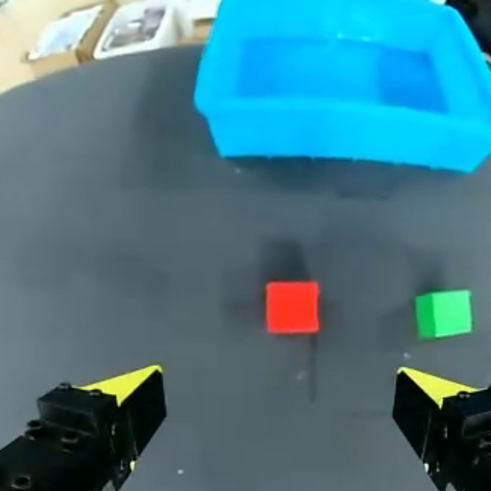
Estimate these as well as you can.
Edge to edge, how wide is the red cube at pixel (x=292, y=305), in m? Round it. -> Roughly 0.03 metres.
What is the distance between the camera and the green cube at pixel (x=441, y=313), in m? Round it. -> Estimated at 0.19 metres.
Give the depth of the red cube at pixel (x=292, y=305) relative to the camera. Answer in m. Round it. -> Roughly 0.19 metres.
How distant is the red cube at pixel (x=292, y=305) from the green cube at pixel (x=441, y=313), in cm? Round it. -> Just about 10 centimetres.
